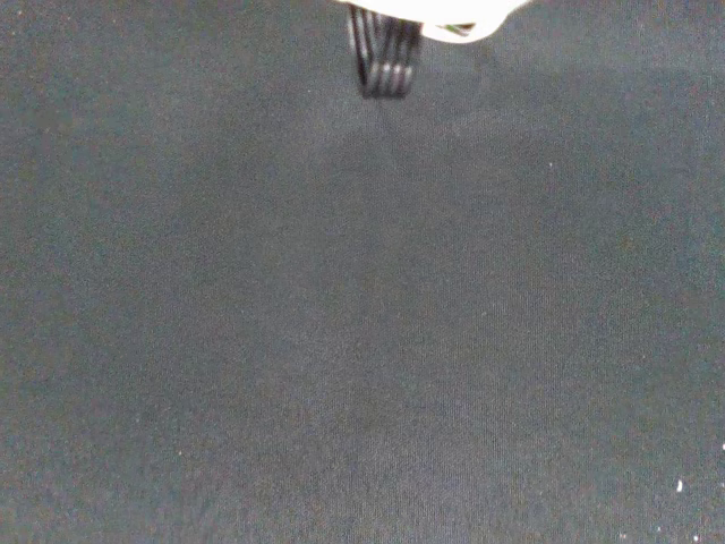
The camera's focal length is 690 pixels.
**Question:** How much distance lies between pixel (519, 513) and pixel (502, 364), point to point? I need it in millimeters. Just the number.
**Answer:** 47

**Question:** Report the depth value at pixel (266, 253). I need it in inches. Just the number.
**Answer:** 9.1

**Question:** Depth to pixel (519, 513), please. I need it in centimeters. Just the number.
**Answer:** 21.9

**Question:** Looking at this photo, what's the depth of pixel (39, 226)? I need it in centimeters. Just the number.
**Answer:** 23.2

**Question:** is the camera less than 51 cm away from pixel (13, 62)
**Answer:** Yep

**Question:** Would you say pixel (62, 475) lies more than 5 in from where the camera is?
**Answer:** Yep

